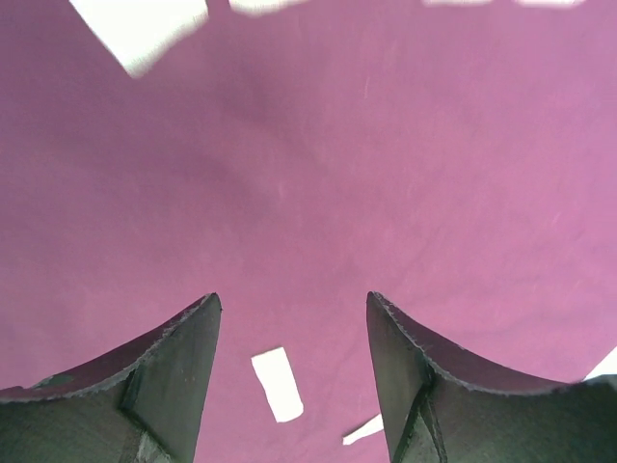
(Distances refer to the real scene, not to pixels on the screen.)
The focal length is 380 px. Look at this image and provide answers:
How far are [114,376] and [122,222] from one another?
14.9 centimetres

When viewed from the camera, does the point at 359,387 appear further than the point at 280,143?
Yes

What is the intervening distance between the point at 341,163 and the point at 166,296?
0.434ft

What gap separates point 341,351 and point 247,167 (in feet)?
0.521

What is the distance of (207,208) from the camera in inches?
8.33

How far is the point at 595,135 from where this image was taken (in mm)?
267

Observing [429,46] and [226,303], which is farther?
[226,303]

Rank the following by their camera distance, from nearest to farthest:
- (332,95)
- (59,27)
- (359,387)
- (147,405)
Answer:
(147,405), (59,27), (332,95), (359,387)

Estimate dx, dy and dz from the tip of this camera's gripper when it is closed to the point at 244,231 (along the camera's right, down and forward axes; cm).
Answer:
(-3.4, -2.7, 7.5)

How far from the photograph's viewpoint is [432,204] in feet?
0.830

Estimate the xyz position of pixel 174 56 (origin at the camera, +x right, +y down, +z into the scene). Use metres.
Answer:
(-0.066, -0.084, 0.177)

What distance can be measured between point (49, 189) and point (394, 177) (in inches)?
7.48

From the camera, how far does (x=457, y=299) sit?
0.976ft

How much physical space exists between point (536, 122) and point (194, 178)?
22.2 centimetres

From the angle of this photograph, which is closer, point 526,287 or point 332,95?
point 332,95

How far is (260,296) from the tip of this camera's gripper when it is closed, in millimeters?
102

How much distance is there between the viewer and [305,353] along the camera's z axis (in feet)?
0.906

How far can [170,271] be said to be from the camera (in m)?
0.221

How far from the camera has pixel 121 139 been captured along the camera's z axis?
0.606ft

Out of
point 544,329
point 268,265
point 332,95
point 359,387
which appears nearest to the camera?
point 332,95

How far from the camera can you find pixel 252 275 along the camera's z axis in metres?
0.237

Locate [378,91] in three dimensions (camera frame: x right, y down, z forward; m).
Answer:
(0.036, -0.081, 0.211)

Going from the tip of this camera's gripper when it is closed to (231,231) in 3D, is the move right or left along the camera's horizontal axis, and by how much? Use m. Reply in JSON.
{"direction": "left", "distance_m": 0.041}

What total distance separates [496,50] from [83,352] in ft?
1.006

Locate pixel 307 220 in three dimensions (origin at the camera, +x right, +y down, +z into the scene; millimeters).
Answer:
(-5, -9, 232)

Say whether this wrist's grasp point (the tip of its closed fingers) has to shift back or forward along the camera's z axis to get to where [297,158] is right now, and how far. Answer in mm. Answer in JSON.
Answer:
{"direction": "forward", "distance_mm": 66}

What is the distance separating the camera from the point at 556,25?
224mm
